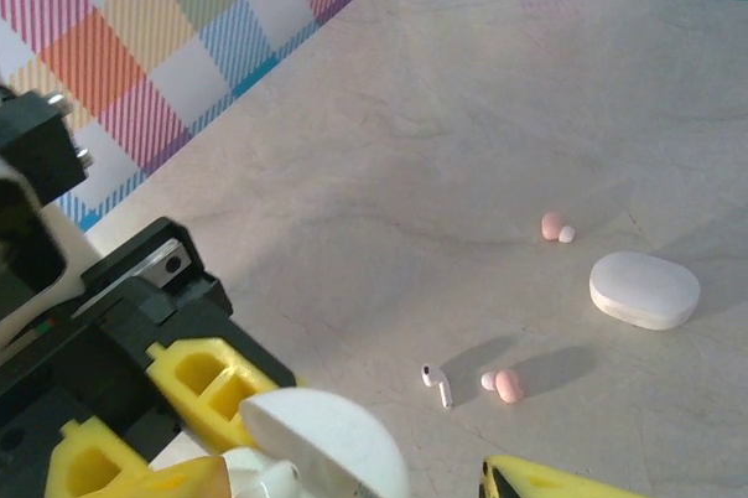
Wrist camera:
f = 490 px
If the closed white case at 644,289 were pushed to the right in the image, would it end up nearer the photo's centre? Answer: No.
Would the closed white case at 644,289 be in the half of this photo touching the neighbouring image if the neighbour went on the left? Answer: No.
